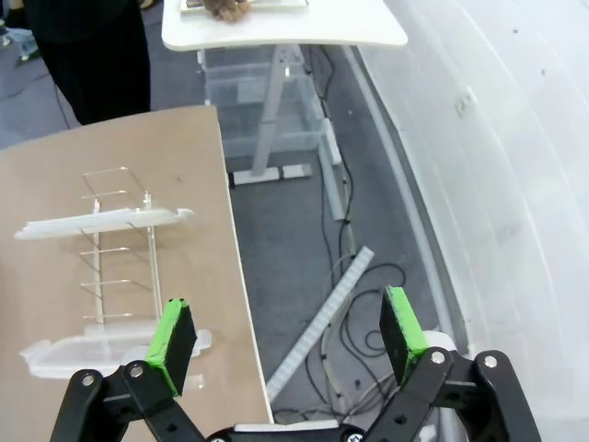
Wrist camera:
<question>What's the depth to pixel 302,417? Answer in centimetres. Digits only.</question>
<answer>124.7</answer>
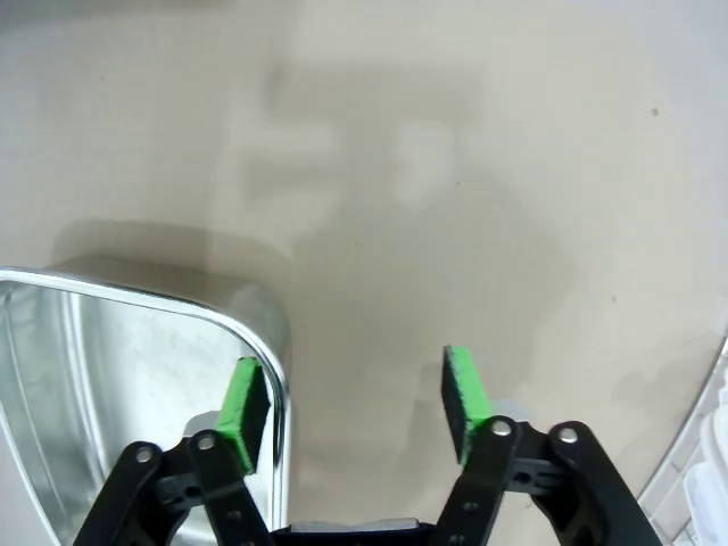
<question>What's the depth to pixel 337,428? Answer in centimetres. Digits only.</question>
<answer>17.9</answer>
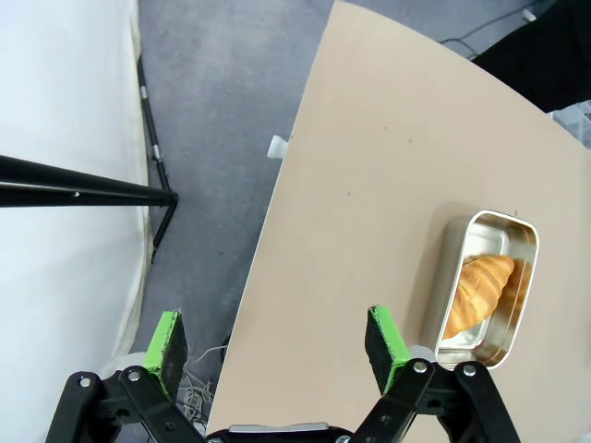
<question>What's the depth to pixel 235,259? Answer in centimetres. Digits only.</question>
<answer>119.8</answer>
